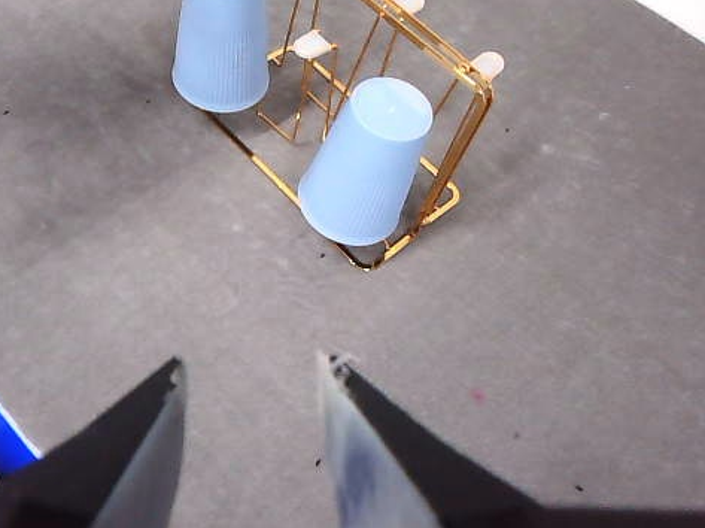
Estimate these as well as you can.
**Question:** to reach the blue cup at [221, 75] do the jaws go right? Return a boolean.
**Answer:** False

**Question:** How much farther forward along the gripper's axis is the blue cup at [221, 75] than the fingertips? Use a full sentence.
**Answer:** For the fingertips to be even with the blue cup at [221, 75], the arm must advance 40.6 centimetres.

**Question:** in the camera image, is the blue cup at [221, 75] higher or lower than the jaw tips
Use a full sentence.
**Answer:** The blue cup at [221, 75] is higher in the camera image.

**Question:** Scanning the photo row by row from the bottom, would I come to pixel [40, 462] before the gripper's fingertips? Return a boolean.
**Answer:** True.

